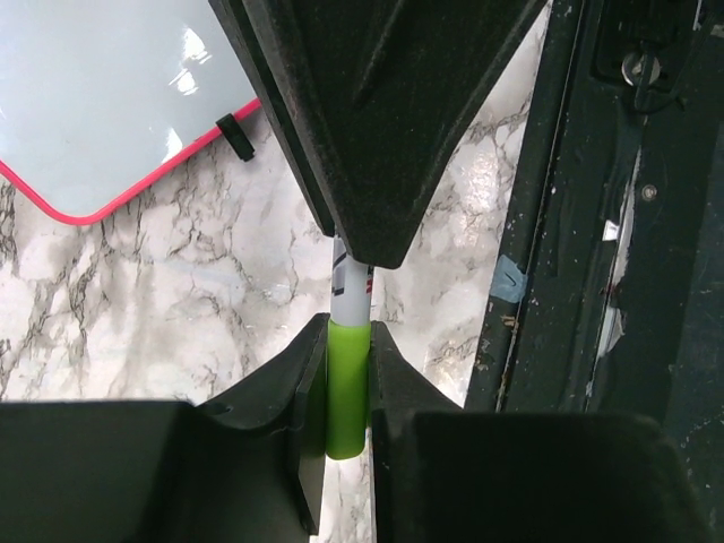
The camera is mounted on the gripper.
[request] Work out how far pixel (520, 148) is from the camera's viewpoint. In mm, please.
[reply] Approximately 346 millimetres.
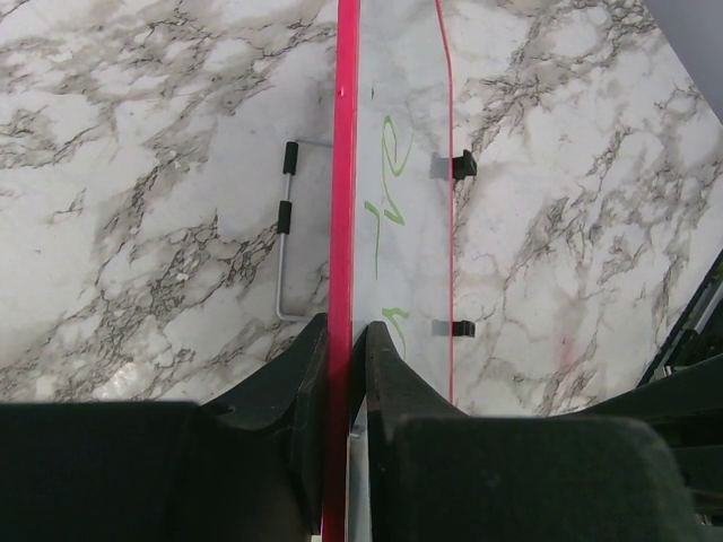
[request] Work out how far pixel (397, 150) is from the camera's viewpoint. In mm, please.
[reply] Approximately 187 millimetres.
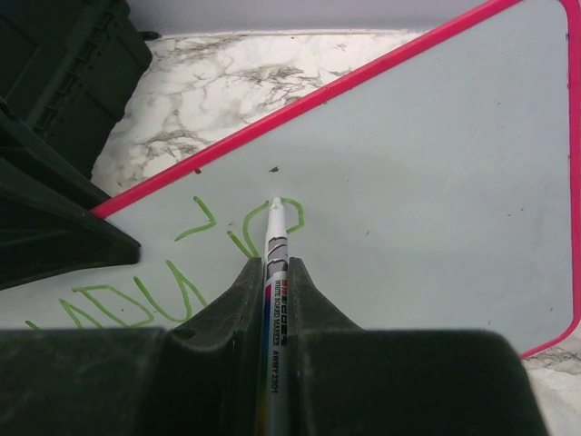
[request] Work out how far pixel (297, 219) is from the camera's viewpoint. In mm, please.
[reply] Approximately 194 millimetres.
